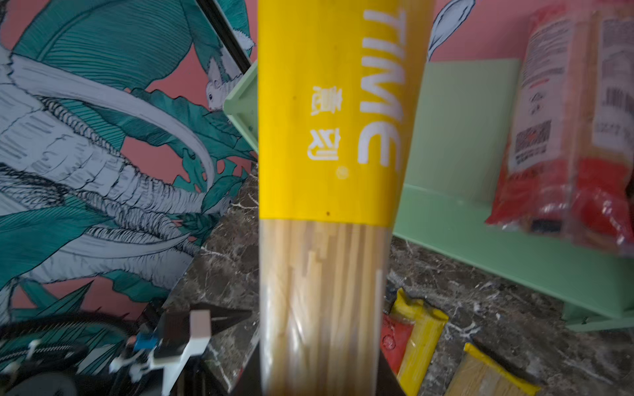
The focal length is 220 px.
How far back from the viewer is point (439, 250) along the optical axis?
343 mm

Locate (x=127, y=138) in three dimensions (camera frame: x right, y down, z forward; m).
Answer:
(-0.444, -0.149, 0.527)

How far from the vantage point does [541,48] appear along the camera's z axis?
231mm

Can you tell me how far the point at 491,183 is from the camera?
0.213 m

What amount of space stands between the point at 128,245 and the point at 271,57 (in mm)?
731

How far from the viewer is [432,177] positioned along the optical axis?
23.9 centimetres

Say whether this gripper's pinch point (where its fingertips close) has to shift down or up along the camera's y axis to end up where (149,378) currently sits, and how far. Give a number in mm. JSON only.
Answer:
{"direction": "down", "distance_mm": 124}

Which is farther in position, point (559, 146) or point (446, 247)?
point (446, 247)

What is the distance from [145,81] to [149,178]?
0.221 meters

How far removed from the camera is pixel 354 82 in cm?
5.7

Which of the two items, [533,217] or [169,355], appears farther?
[169,355]

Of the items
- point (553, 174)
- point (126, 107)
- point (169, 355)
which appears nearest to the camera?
point (553, 174)

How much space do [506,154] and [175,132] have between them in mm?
710

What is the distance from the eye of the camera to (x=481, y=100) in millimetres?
260

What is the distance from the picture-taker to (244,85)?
1.082 ft

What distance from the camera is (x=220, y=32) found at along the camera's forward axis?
658 millimetres

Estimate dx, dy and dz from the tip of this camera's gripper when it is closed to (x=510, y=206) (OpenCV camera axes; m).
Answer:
(0.154, -0.049, 0.079)

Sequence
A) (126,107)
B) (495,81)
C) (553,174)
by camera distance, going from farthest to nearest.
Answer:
1. (126,107)
2. (495,81)
3. (553,174)

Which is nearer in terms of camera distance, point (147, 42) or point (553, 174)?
point (553, 174)

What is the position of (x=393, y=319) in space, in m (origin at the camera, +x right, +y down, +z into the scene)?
(0.137, 0.185, 0.382)

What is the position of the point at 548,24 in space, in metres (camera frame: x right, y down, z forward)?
(0.253, -0.184, 0.241)

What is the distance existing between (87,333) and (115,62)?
2.043 feet

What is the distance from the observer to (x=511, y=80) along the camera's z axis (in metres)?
0.257

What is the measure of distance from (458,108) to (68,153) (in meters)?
0.698

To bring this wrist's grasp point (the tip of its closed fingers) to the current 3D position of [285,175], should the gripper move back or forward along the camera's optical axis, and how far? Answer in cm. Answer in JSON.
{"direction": "back", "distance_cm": 3.5}

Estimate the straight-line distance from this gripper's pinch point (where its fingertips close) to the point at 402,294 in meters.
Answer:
0.393

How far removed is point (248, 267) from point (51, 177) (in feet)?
1.438
